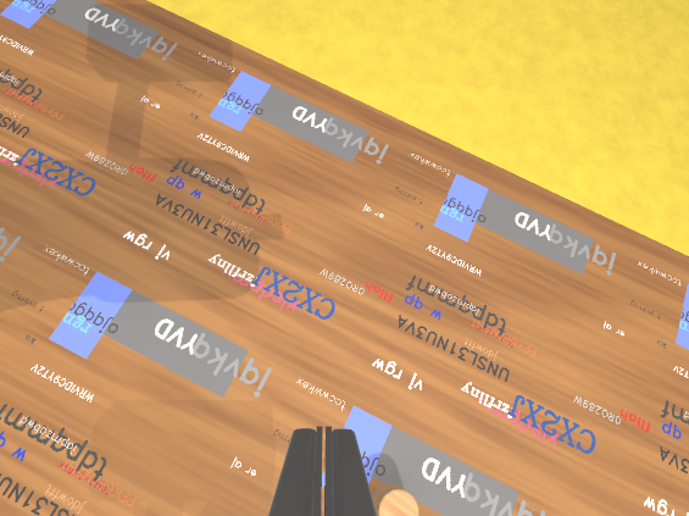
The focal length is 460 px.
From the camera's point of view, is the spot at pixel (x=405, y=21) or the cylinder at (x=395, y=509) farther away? It would be the spot at pixel (x=405, y=21).
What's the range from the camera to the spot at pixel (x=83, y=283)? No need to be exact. Looks like 9 inches.
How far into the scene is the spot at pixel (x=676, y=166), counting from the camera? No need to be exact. 58 inches, roughly.
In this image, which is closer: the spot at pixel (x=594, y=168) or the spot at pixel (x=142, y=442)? Closer: the spot at pixel (x=142, y=442)
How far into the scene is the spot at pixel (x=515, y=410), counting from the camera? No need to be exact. That's 10 inches.
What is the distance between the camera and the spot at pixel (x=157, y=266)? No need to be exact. It's 10 inches away.
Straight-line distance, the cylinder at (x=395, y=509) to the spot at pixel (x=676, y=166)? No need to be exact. ~66 inches
